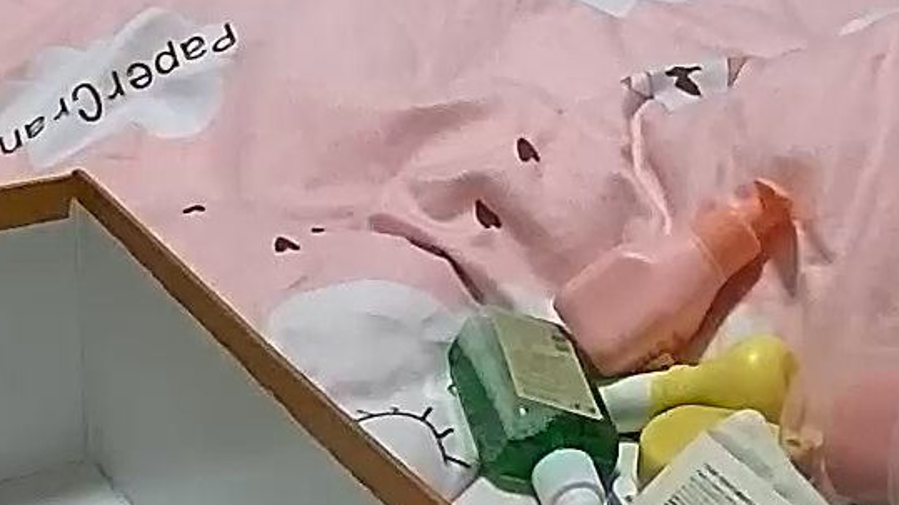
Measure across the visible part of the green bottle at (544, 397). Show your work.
Physical size ≈ 4.8 cm
Endpoints: (468, 422), (591, 382)
Size in pixels = √((591 − 468)² + (422 − 382)²) = 129 px
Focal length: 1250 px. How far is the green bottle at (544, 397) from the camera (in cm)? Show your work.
Distance from the camera = focal length × physical size / size in pixels = 1250 × 4.8 / 129 = 46.5 cm
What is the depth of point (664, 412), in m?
0.46
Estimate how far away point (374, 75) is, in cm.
65.3
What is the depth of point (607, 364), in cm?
47.2
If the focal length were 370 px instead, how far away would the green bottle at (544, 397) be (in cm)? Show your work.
Distance from the camera = focal length × physical size / size in pixels = 370 × 4.8 / 129 = 13.8 cm
